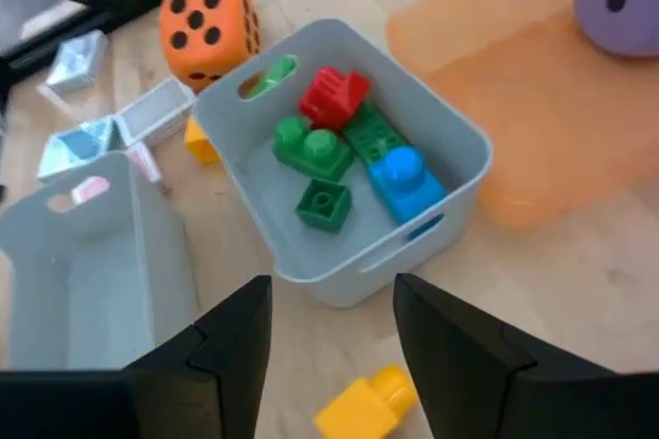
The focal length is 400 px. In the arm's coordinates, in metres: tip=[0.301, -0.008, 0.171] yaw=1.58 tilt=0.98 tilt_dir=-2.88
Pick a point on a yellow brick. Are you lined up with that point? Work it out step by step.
Yellow brick: pixel (365, 403)
Going straight down, the gripper lands at: (400, 384)
Error right in the image ≈ -0.020 m
Error up in the image ≈ -0.009 m
Image right, in the arm's axes = (cos(yaw), sin(yaw)) = (cos(1.58), sin(1.58)) = (-0.009, 1.000)
Image up, in the arm's axes = (-sin(yaw), cos(yaw)) = (-1.000, -0.009)
Move = error right · image right + error up · image up = -0.020 · (-0.009, 1.000) + (-0.009) · (-1.000, -0.009) = (0.009, -0.020) m
New position = tip + move = (0.301, -0.008) + (0.009, -0.020) = (0.310, -0.028) m
Length of the move = √(0.009² + (-0.020)²) = 0.022 m
Lined up (within 0.02 m)? 0.022 ≥ 0.02, so no
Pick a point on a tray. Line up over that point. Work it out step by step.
Tray: pixel (446, 134)
Going straight down, the gripper lands at: (400, 384)
Error right in the image ≈ 0.052 m
Error up in the image ≈ 0.137 m
Image right, in the arm's axes = (cos(yaw), sin(yaw)) = (cos(1.58), sin(1.58)) = (-0.009, 1.000)
Image up, in the arm's axes = (-sin(yaw), cos(yaw)) = (-1.000, -0.009)
Move = error right · image right + error up · image up = 0.052 · (-0.009, 1.000) + 0.137 · (-1.000, -0.009) = (-0.137, 0.051) m
New position = tip + move = (0.301, -0.008) + (-0.137, 0.051) = (0.164, 0.043) m
Length of the move = √((-0.137)² + 0.051²) = 0.146 m
Already lined up (within 0.02 m)? 0.146 ≥ 0.02, so no
